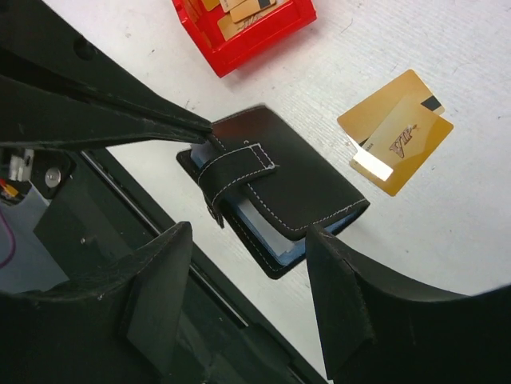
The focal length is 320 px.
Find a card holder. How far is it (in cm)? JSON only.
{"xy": [263, 180], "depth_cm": 16.7}
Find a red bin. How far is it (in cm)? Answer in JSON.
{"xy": [224, 55], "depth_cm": 33.0}
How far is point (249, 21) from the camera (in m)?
0.363
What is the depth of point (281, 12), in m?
0.308
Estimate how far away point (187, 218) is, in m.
0.374
